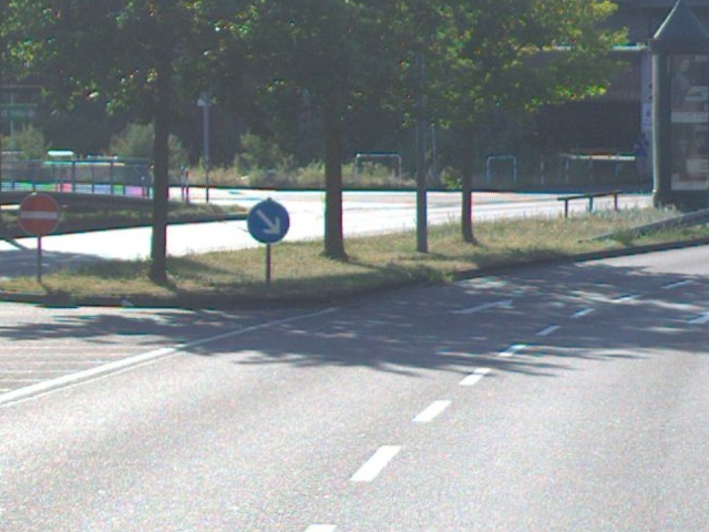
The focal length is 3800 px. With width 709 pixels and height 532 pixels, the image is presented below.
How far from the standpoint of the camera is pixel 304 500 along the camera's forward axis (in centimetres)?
1949

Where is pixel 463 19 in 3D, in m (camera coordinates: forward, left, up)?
(64.03, -1.84, 4.12)

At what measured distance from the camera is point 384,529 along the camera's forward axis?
59.8 feet

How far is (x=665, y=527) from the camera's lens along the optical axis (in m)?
18.5

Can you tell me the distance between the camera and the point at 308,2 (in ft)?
171

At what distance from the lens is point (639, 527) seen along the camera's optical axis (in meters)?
18.5

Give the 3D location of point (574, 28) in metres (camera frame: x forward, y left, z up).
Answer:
(74.50, -4.31, 4.65)

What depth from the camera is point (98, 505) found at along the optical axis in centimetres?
1921

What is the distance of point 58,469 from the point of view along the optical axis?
70.8ft

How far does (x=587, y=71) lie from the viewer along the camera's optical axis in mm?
74564

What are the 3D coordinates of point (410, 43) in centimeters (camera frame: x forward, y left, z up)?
(6256, -92, 363)

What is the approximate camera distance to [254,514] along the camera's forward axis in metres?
18.7
